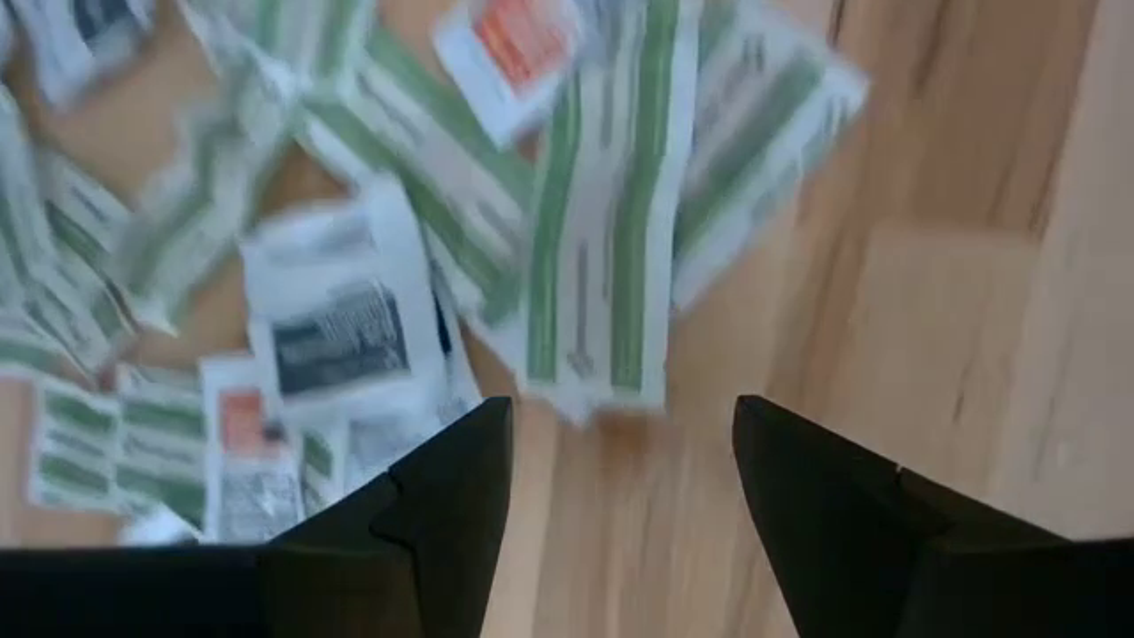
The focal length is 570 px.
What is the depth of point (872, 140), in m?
0.111
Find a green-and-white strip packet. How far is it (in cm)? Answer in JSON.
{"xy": [621, 132], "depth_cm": 12.4}
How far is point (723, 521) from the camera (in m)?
0.126
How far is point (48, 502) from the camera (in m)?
0.184
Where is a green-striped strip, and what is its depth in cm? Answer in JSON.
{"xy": [560, 149], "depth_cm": 12.8}
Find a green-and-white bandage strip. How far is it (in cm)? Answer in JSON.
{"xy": [399, 126], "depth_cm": 13.8}
